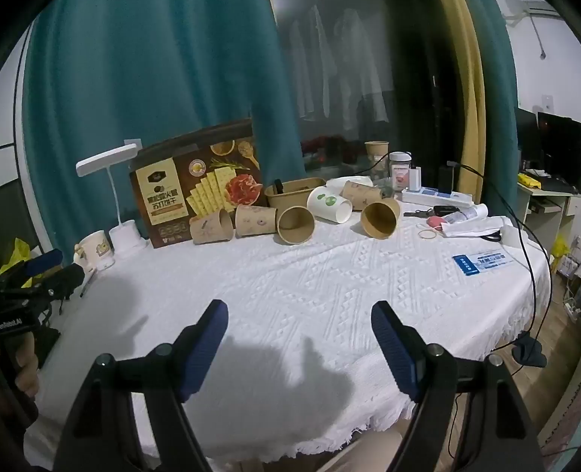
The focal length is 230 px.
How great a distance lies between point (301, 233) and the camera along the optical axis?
0.460 meters

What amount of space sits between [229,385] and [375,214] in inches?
14.94

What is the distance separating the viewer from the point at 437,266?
0.302m

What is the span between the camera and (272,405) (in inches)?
6.85

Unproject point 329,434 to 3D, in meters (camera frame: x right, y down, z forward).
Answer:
(0.033, 0.178, 0.148)

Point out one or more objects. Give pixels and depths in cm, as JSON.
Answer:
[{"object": "cracker box", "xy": [197, 185], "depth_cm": 50.9}, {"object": "paper cups", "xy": [294, 224], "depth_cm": 46.8}]

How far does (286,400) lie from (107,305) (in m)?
0.396

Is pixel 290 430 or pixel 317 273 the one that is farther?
pixel 317 273

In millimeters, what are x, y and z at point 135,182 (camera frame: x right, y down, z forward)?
(-389, -134, 471)

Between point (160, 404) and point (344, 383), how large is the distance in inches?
7.54

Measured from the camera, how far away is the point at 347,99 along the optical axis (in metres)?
1.119

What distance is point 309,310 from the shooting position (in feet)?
0.938

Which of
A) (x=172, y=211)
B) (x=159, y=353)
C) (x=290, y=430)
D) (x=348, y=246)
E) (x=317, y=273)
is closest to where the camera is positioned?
(x=159, y=353)

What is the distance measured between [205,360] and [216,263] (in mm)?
371

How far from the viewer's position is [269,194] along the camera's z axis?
0.580 metres

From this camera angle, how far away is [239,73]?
497mm

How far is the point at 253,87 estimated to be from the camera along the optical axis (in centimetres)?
51.7
